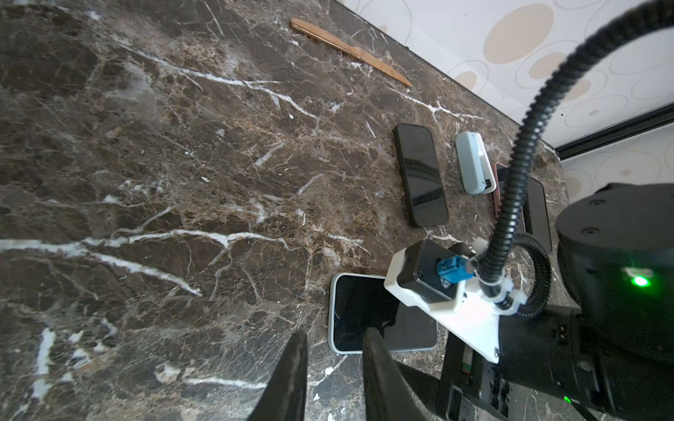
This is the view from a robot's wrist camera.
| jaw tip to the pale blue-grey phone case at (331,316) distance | 6 inches |
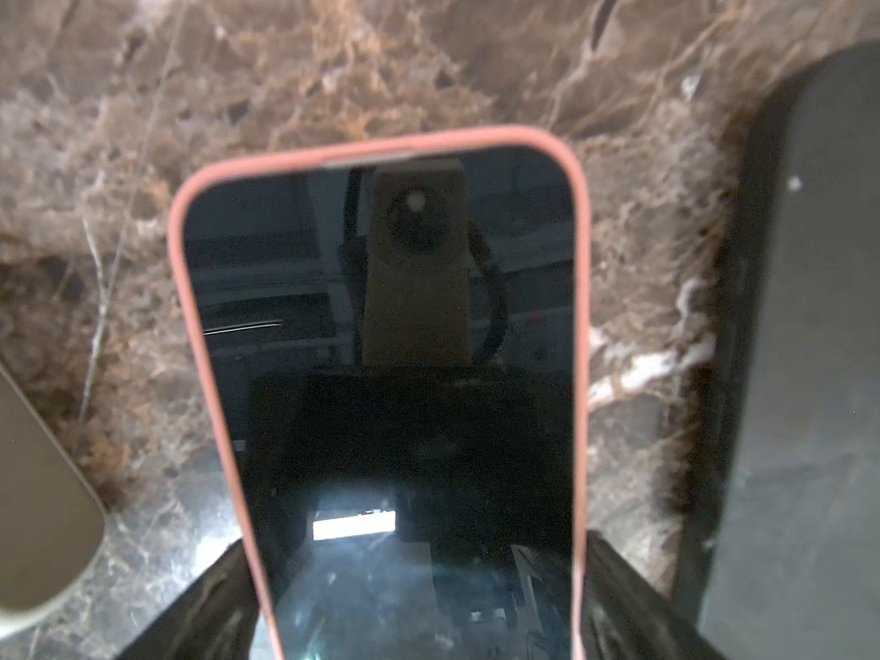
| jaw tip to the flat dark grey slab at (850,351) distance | 4 inches |
